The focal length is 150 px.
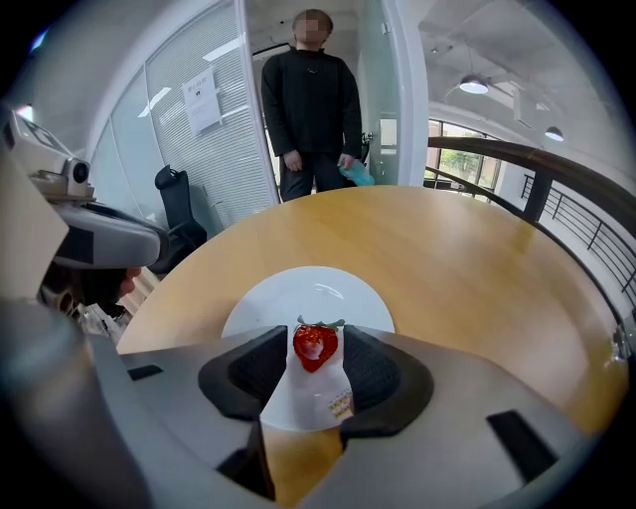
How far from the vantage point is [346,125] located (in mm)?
680

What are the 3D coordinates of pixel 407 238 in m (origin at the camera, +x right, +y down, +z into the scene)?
(0.145, -0.022, 0.221)

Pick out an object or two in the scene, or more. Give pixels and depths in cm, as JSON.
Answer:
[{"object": "strawberry", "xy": [315, 345], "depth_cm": 8.5}]

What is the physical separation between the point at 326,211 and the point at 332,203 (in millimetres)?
56

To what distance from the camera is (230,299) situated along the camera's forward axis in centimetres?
16.6

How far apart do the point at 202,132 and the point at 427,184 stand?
497.5 centimetres

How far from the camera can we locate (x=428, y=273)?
158 mm

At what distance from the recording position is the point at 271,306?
0.473ft

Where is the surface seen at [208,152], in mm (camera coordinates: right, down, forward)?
(-856, -773, 885)

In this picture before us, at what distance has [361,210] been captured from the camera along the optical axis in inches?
12.94

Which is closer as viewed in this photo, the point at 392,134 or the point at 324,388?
the point at 324,388

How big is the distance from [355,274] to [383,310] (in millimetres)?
58

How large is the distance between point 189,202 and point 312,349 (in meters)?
1.470

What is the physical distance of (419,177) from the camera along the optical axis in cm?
81.5

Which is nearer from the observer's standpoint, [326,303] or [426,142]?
[326,303]

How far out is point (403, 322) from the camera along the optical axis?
4.68 inches

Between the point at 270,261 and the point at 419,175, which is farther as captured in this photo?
the point at 419,175

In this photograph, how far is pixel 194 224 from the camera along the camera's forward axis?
1.041 meters
